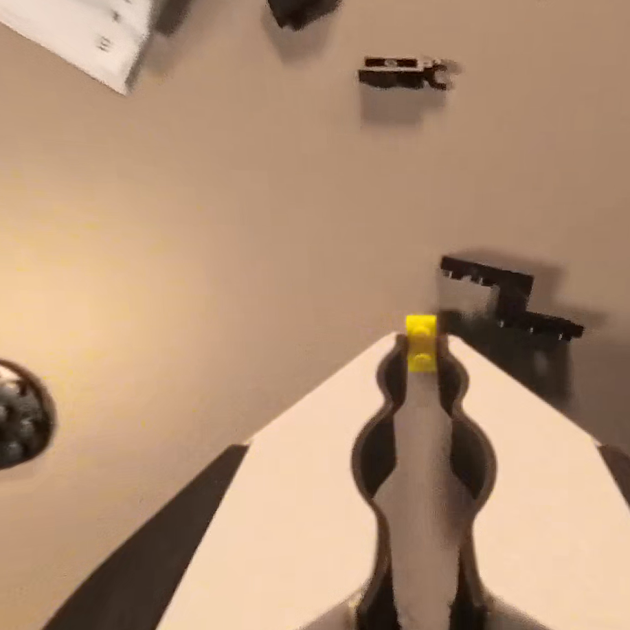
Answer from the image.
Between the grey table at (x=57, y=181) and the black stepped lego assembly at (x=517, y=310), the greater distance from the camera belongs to the grey table.
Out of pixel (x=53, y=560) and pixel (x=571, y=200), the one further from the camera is pixel (x=53, y=560).
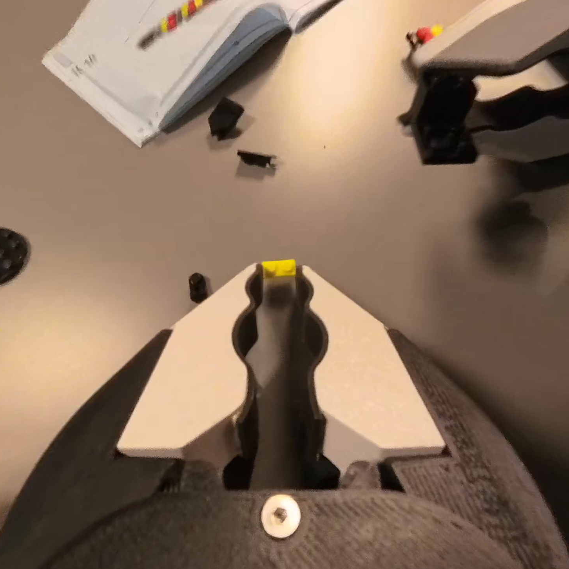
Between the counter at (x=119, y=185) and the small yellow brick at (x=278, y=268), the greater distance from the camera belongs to the counter.
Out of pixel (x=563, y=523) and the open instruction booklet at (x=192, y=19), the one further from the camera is the open instruction booklet at (x=192, y=19).
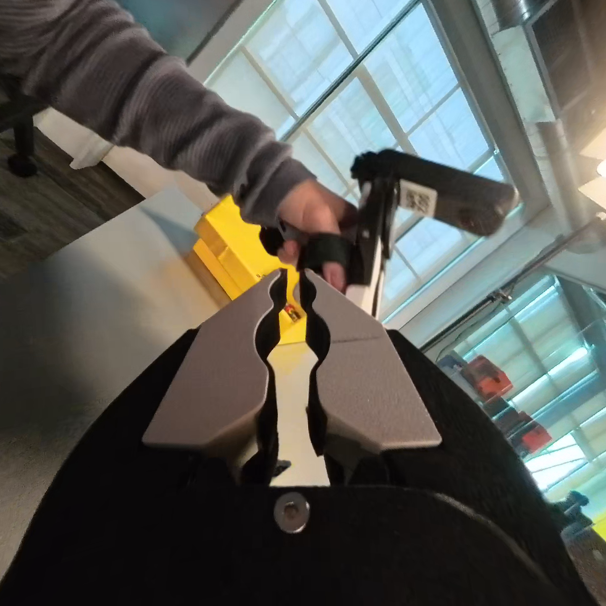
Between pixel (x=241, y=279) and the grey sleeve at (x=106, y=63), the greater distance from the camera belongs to pixel (x=241, y=279).
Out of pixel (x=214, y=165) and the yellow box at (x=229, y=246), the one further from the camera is the yellow box at (x=229, y=246).
